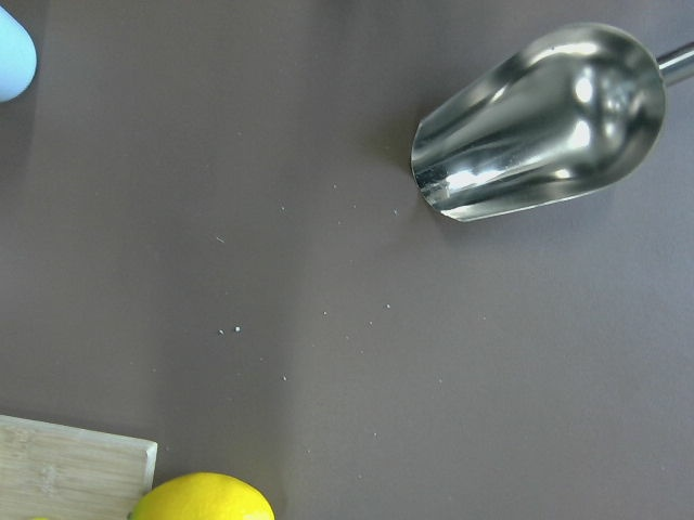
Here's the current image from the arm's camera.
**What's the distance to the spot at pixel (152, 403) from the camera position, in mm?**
341 mm

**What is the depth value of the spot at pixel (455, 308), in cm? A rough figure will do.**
34 cm

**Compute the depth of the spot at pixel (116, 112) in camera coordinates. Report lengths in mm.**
335 mm

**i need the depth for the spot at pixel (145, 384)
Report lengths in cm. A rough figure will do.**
34 cm

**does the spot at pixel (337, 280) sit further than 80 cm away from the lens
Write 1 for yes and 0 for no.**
0

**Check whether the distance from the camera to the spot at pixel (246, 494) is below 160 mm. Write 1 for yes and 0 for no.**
0

